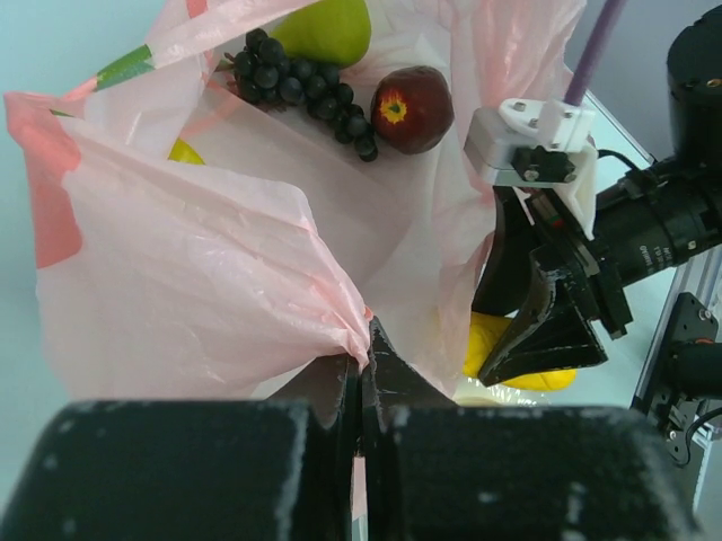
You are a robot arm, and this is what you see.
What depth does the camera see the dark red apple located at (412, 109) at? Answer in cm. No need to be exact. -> 36
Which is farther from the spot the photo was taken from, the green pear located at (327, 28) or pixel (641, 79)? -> pixel (641, 79)
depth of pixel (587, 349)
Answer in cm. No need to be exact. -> 27
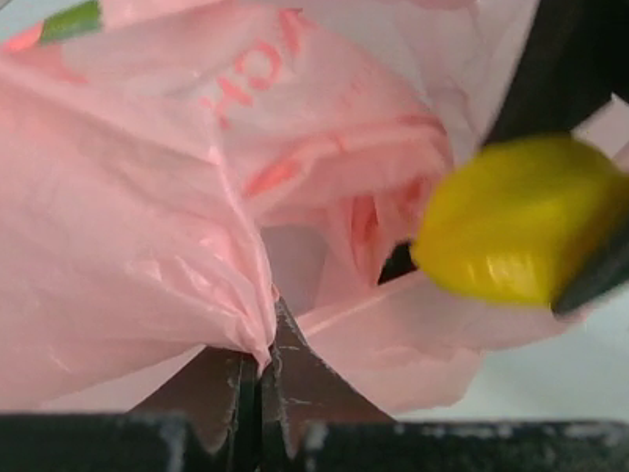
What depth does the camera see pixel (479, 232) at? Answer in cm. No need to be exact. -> 22
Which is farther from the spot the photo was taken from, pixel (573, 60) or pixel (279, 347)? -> pixel (573, 60)
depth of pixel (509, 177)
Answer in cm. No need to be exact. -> 23
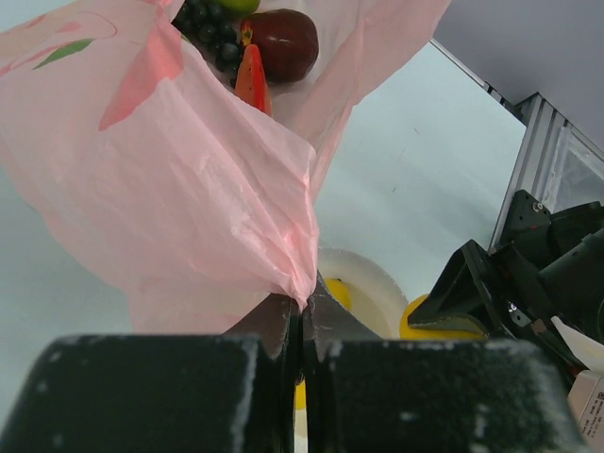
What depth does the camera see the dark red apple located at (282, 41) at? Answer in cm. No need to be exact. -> 39
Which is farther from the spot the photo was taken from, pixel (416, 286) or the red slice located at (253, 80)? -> pixel (416, 286)
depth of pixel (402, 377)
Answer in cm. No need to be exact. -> 3
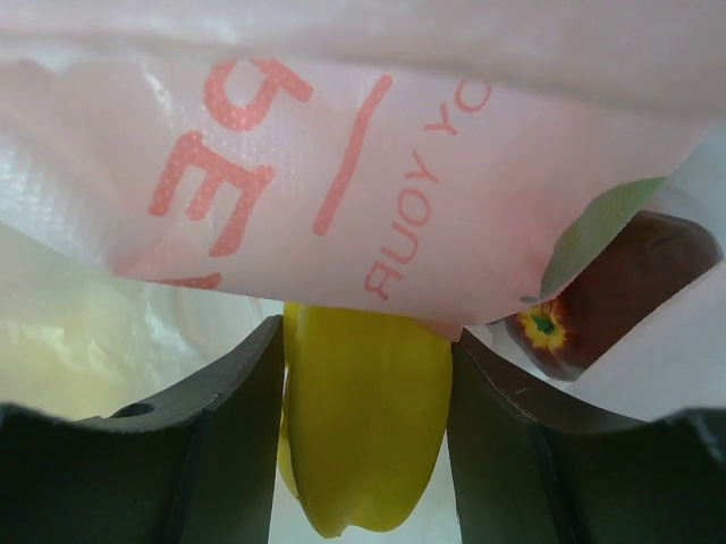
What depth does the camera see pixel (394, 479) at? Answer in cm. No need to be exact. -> 12
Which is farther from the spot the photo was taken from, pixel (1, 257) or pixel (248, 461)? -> pixel (1, 257)
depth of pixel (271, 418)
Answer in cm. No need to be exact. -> 12
